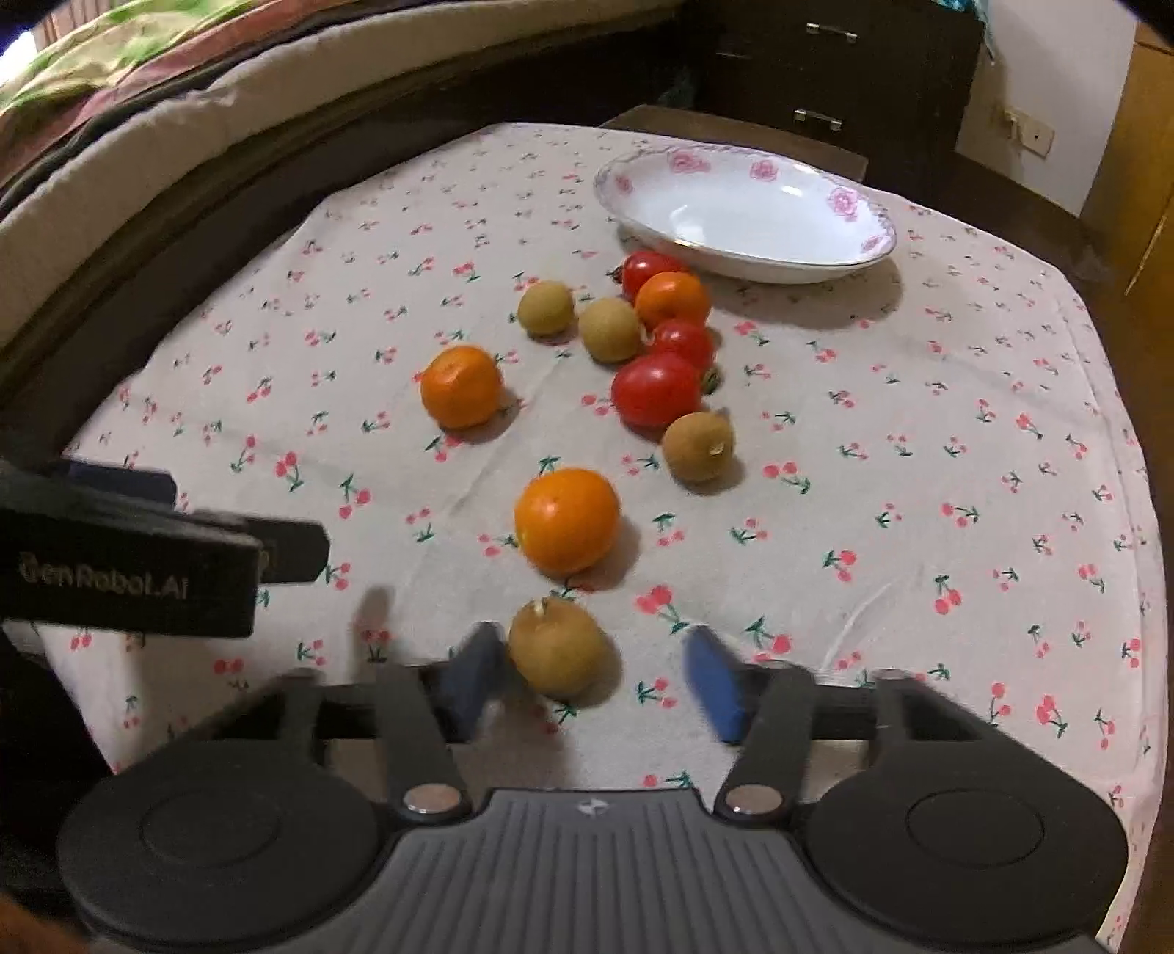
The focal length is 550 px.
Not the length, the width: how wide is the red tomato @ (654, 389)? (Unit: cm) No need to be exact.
Close to 3 cm.
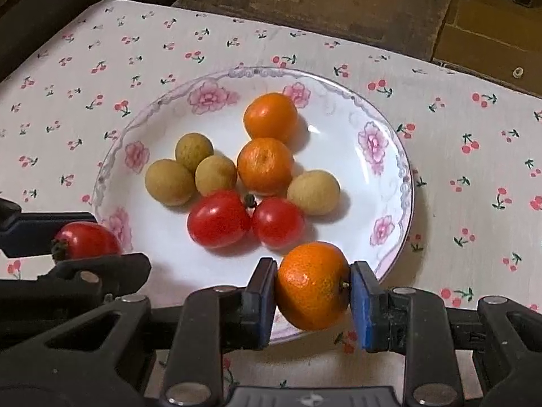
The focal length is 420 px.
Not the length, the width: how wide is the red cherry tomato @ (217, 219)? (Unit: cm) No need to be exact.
Close to 4 cm.
